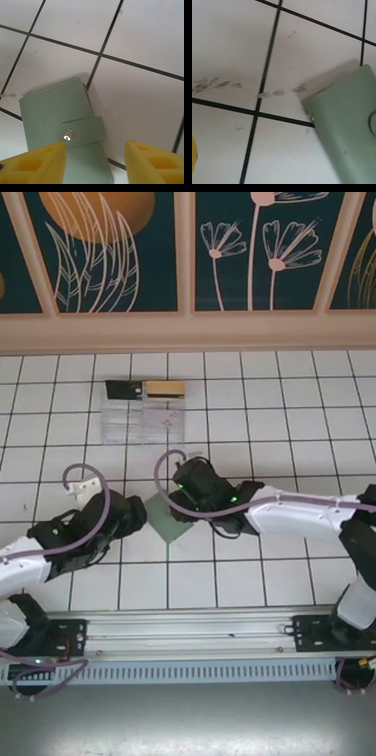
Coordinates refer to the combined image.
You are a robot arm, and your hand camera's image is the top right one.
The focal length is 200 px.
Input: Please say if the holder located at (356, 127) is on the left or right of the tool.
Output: right
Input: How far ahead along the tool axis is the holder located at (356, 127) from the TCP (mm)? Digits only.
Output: 65
